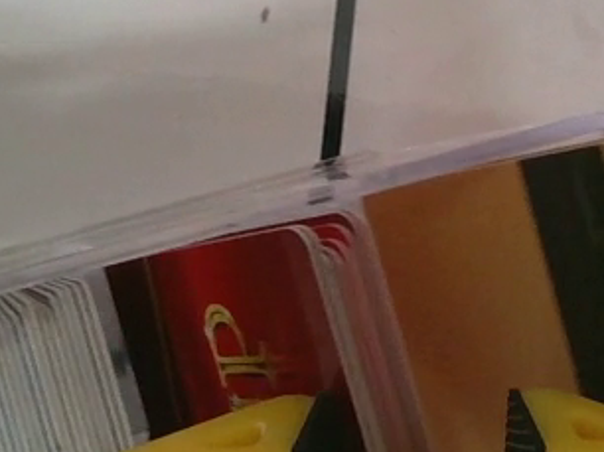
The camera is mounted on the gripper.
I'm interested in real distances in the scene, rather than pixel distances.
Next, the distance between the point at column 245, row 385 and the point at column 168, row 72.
Around 6.8 cm
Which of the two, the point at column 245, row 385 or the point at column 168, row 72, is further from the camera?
The point at column 168, row 72
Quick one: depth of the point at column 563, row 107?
Around 15.3 cm
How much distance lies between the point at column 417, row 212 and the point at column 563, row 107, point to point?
Around 6.8 cm
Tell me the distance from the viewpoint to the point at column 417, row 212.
Around 10.0 cm
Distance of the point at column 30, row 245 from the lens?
Around 15.2 cm
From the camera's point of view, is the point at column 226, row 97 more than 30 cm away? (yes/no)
No
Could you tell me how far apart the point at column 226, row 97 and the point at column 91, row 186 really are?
Around 3.0 cm
